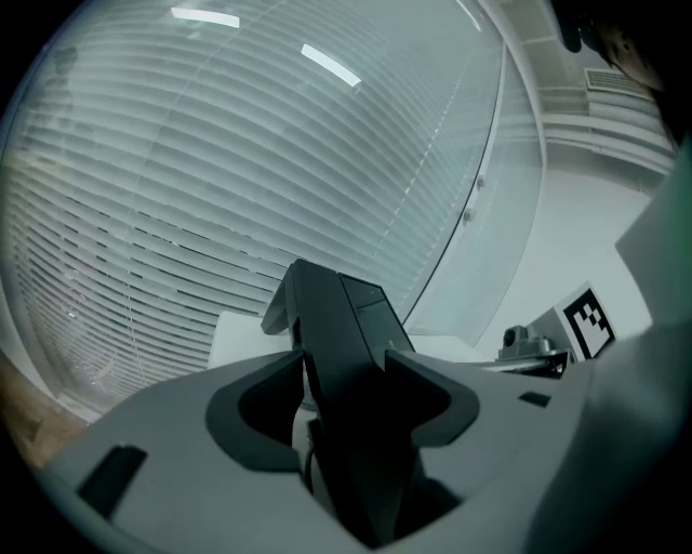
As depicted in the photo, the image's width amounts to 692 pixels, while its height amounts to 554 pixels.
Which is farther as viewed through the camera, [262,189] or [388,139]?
[388,139]

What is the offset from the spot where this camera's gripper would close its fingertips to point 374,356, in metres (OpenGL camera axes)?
(0.011, -0.002, 0.006)

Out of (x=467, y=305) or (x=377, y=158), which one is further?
(x=467, y=305)

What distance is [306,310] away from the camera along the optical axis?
98 millimetres

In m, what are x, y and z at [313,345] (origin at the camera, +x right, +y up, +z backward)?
(-0.019, -0.039, -0.086)

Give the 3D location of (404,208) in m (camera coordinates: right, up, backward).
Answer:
(0.108, 0.127, -0.283)

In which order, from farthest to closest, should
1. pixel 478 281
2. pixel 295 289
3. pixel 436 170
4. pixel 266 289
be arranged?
pixel 478 281, pixel 436 170, pixel 266 289, pixel 295 289

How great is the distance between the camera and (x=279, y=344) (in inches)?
6.60

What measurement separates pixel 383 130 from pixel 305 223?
0.20 metres

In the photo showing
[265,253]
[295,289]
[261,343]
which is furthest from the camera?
[265,253]

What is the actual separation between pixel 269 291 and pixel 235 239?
93 mm

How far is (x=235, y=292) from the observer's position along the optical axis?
0.21 m

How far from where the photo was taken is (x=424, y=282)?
35.8 centimetres

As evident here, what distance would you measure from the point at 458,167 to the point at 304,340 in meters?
0.47

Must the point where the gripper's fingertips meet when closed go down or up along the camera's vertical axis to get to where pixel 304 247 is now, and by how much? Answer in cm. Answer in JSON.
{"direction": "up", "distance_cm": 9.6}

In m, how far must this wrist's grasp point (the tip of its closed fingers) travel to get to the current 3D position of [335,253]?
0.18

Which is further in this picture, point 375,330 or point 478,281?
point 478,281

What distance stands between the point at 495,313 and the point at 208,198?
1.57 metres

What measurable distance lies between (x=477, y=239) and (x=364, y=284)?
20.22 inches

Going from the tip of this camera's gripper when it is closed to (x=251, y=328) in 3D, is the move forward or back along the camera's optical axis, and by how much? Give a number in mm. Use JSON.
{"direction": "forward", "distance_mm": 60}

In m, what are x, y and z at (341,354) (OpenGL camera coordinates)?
(-0.004, -0.048, -0.093)

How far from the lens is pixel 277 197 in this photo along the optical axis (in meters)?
0.19

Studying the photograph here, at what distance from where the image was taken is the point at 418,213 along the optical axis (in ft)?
0.99

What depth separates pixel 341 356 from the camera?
9.2 cm

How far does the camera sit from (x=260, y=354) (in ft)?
0.47

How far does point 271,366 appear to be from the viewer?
64 millimetres

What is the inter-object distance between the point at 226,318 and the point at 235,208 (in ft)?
0.45
